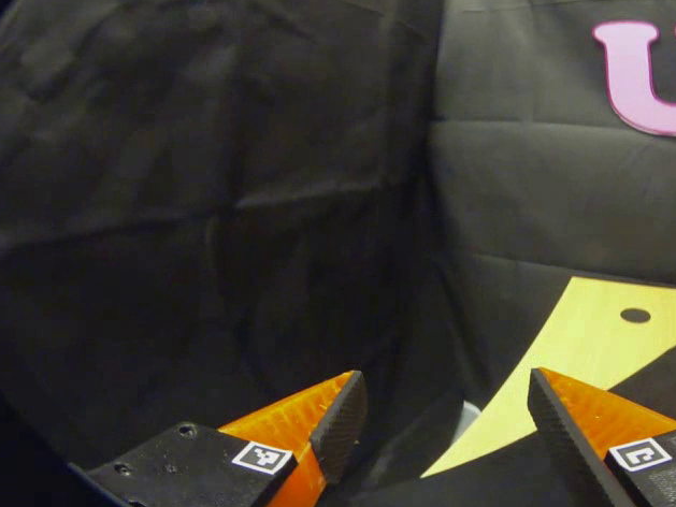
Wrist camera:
Question: Find the real distance, not the image one, between the spot at pixel <590, 49> and the spot at pixel <613, 271>. A rough figure will do.
Answer: 23 in

Question: Find the real distance, not the image one, between the spot at pixel <156, 172> and the spot at pixel <452, 196>. A rough figure will do.
Answer: 27 in

Question: Find the real distance, not the image one, between the spot at pixel <230, 359> and the spot at pixel <324, 114>. A rough figure will do.
Answer: 16 in

